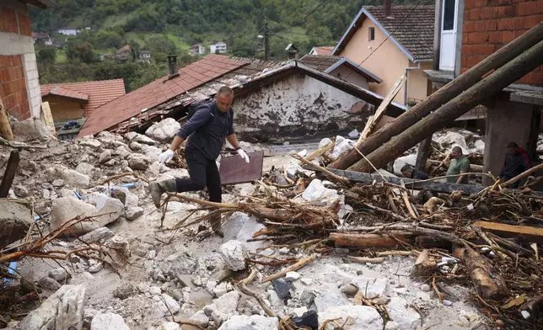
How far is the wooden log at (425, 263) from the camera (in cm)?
344.5
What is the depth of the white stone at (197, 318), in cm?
301.6
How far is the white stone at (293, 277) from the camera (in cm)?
348.4
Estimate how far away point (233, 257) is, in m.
3.662
